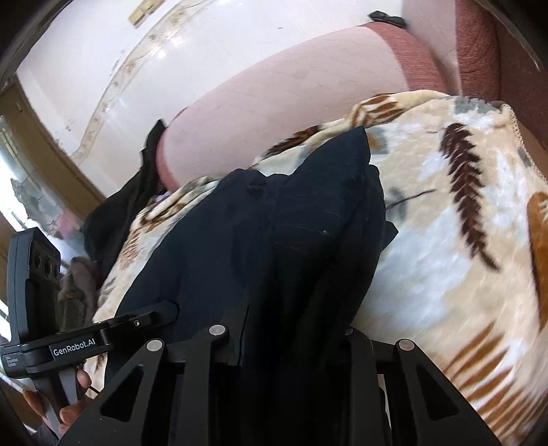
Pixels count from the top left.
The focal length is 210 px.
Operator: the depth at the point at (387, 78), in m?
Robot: 0.261 m
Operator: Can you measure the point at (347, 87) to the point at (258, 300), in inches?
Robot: 15.3 in
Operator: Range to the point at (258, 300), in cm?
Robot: 8.5 cm
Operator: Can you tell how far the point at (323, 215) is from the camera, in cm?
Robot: 8.7 cm
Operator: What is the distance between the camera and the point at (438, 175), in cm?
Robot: 19.7 cm
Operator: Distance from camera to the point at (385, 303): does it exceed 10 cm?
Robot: yes
